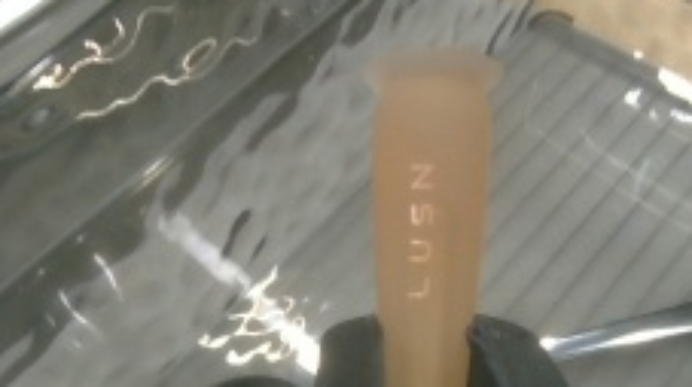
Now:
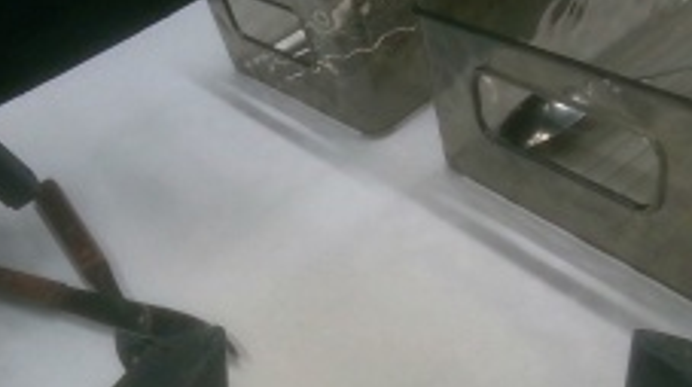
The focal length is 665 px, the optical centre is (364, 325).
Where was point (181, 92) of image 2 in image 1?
out of view
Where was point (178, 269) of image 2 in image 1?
out of view
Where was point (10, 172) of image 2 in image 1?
out of view
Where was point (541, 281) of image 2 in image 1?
out of view
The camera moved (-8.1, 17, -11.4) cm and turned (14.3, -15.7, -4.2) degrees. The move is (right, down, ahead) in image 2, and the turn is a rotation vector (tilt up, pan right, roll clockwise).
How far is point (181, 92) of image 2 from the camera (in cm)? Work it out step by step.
Same point in image 1: out of view, so can't triangulate
Depth ≈ 42.1 cm
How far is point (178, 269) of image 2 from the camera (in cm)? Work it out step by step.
Same point in image 1: out of view, so can't triangulate
Depth ≈ 30.9 cm
